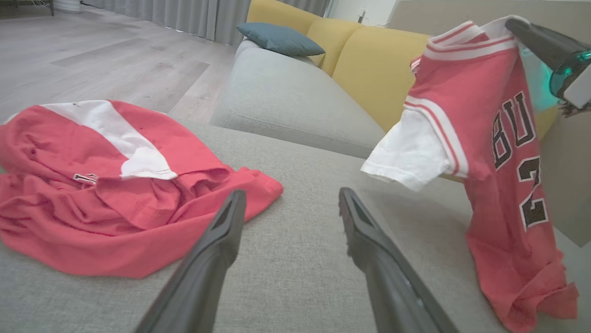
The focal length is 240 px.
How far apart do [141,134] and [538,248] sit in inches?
18.26

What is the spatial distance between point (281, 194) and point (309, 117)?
1.357 feet

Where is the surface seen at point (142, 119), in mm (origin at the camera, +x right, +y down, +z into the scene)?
(-177, -55, 269)

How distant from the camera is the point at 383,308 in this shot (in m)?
0.062

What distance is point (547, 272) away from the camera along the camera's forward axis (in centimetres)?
22.5

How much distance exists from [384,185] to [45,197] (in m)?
0.406

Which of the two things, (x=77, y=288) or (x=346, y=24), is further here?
(x=346, y=24)

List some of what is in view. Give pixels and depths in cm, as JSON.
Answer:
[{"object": "jersey", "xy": [504, 185], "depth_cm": 27.6}]

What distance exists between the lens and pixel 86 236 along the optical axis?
154mm

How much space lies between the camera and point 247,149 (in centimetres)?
36.8

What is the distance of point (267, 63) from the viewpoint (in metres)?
1.064

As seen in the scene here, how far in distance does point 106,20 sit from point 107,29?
48.8 cm

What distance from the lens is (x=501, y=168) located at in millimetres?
278

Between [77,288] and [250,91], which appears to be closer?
[77,288]

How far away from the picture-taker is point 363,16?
2111 millimetres

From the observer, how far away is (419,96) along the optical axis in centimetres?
31.0

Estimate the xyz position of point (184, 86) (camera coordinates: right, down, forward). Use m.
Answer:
(-0.726, -0.525, 1.541)

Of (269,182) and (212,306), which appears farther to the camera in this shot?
(269,182)
